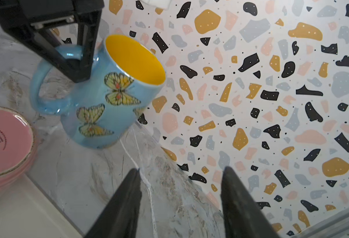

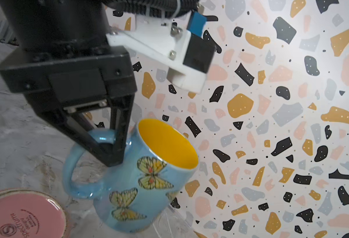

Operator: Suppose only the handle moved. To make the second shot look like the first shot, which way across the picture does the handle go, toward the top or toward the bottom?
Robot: Toward the top
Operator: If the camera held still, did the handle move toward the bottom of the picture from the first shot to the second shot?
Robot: Yes
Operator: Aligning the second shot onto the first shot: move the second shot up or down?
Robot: Up
